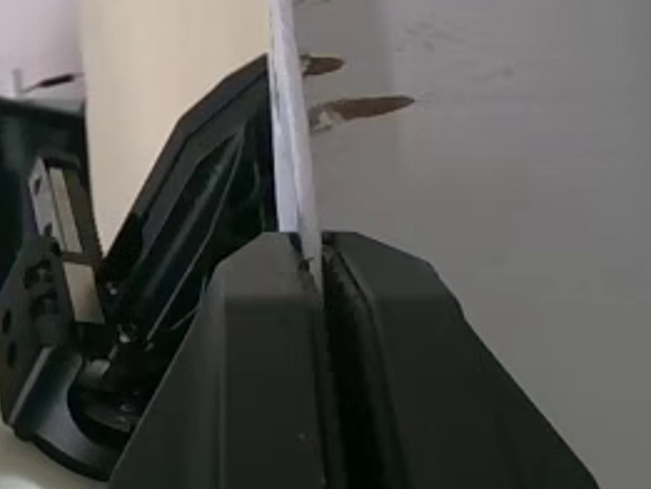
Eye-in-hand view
- depth of the surface at 554,133
No need to be exact.
- Roughly 6 inches.
- Judging by depth only, is the surface at 101,290 nearer to the viewer than the surface at 362,133?
- No.
- What is the distance between the camera and the surface at 115,353? No need to be exact.
- It's about 8 inches away.
